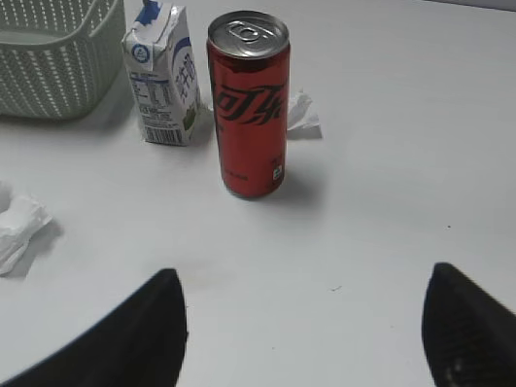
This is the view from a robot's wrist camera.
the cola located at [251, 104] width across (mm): 54
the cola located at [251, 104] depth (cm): 32.8
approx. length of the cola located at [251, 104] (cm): 15.0
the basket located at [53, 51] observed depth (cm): 36.8
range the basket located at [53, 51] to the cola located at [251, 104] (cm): 16.8
